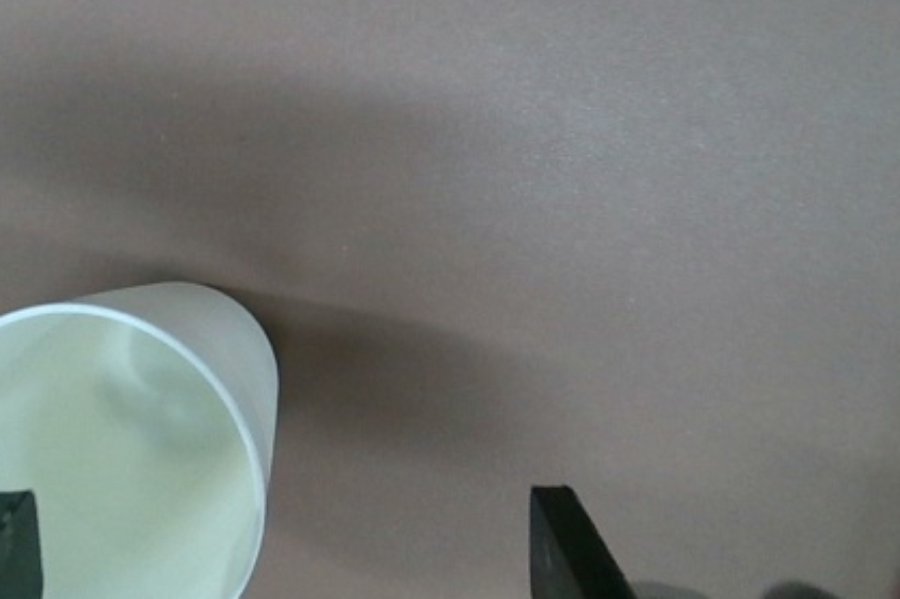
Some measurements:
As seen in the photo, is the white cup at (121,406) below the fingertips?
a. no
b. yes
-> a.
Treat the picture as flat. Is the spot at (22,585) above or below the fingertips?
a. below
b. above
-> a.
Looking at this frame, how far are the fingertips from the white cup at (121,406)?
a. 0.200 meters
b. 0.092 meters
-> b.
